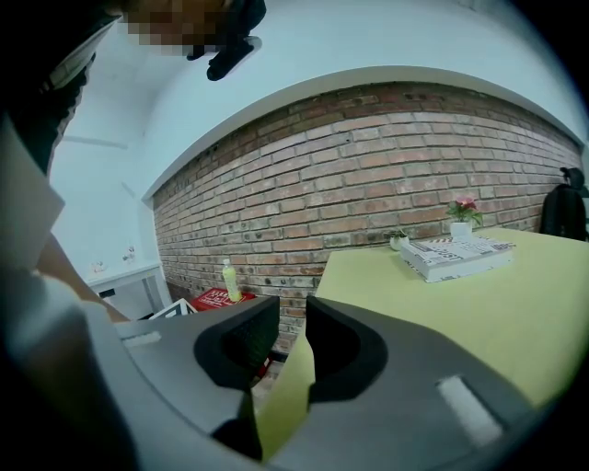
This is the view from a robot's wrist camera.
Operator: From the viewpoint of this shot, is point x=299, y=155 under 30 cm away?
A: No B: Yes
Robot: A
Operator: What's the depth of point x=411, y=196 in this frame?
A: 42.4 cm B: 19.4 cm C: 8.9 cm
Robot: A
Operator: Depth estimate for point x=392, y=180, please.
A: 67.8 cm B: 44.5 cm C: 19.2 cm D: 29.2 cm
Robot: B
